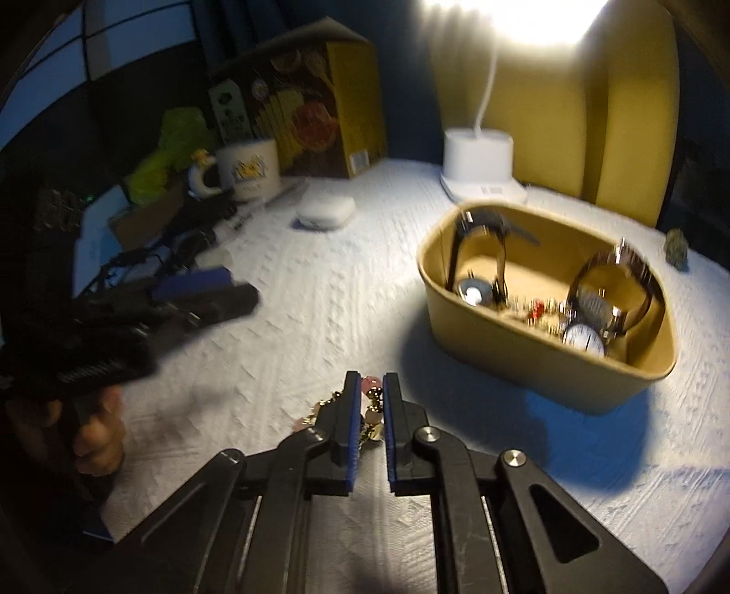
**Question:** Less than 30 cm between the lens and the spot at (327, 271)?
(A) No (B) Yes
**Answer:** B

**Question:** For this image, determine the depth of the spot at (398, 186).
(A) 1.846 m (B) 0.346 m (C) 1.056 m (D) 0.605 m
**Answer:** B

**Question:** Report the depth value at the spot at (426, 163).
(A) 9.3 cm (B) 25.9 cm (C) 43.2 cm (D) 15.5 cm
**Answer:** C

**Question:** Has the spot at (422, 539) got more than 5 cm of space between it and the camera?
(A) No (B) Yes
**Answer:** B

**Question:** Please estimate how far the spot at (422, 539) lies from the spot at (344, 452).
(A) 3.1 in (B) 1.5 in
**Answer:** A

